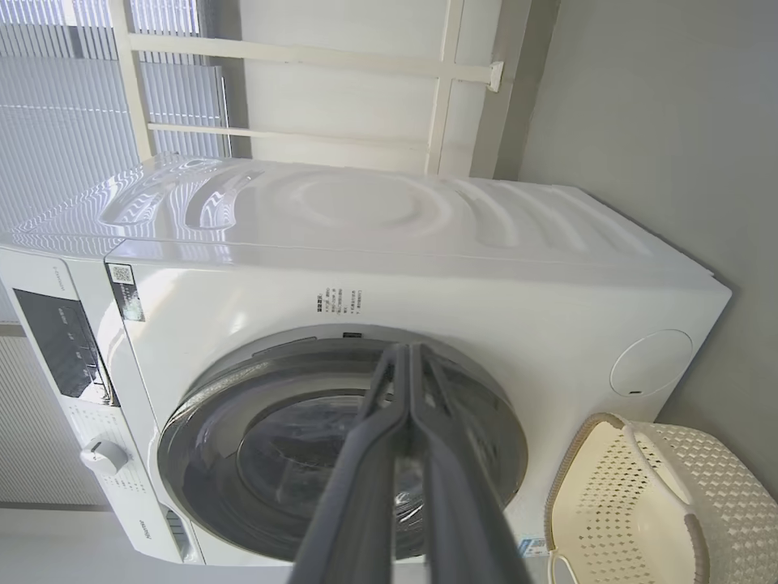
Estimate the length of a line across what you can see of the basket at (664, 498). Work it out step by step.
Physical size ≈ 26.3 cm
Opposite edges: (549, 498), (771, 498)
Apparent size = 771 - 549 = 222 px
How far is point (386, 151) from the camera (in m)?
1.097
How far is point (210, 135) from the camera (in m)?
1.050
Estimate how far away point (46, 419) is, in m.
1.501
